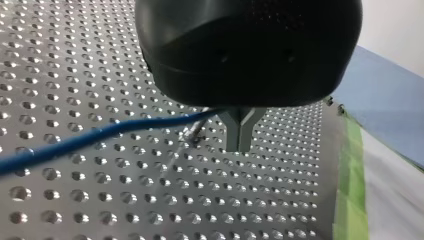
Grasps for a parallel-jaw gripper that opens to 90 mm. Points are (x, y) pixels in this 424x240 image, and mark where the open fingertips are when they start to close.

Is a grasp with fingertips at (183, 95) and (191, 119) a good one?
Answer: No

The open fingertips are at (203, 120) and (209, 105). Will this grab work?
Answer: No

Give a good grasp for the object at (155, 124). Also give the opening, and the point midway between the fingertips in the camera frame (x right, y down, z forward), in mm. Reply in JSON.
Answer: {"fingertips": [[165, 101], [196, 157]], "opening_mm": 68, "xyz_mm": [-30, -2, 258]}

